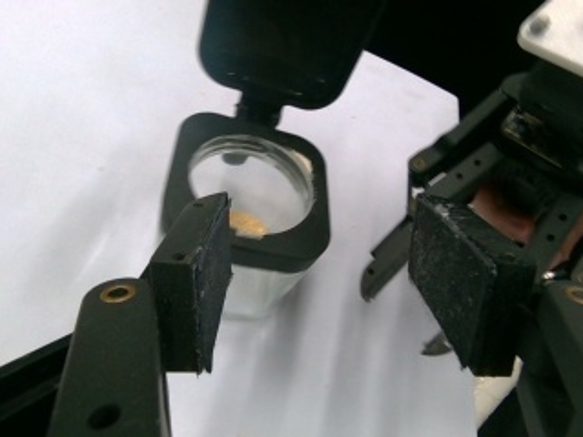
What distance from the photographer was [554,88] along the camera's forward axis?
140 millimetres

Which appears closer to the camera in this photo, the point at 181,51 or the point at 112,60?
the point at 112,60

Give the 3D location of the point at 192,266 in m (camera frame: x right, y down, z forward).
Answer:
(-0.018, 0.009, 0.073)

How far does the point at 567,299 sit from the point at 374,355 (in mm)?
193

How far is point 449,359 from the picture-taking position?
26.2 centimetres

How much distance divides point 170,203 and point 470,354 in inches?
4.75

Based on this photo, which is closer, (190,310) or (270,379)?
(190,310)

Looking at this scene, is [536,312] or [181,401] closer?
[536,312]

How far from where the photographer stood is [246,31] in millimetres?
175

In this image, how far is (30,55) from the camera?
275 millimetres

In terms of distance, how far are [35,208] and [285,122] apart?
193 millimetres

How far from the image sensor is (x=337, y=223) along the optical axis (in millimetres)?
292

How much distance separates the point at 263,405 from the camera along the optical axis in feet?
0.677

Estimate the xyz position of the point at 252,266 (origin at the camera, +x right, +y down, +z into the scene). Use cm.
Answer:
(-1.7, 2.0, 16.7)

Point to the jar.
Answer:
(255, 182)

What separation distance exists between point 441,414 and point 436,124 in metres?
0.280

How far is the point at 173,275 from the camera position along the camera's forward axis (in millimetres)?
73

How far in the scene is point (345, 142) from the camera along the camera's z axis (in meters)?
0.344
